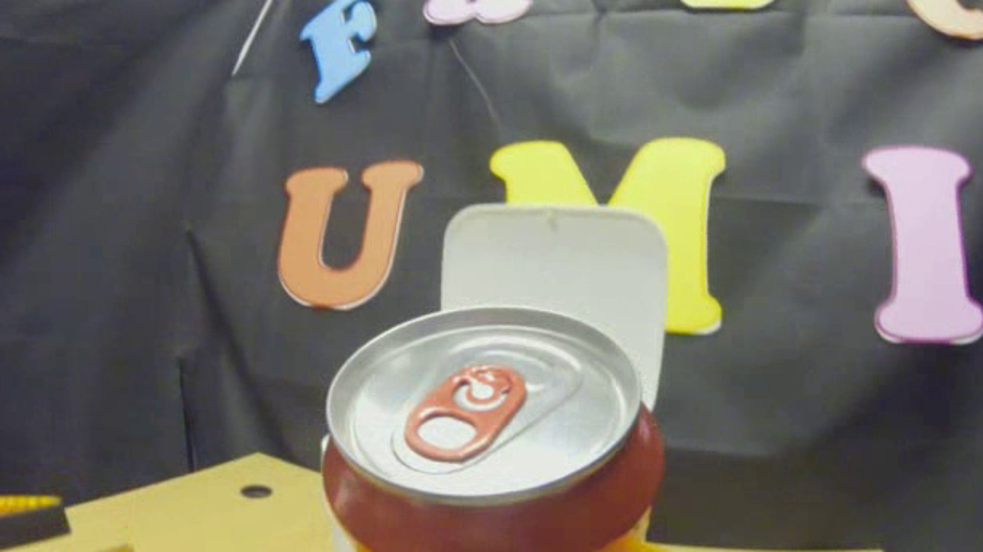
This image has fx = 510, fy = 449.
**Determine the physical width of the lid @ 488,395. Roughly is fine. Reply in plain English.**
6 cm or so.

**What's the depth to the lid @ 488,395? Roughly is fine. Reply in plain English.**
Somewhere near 9 cm.

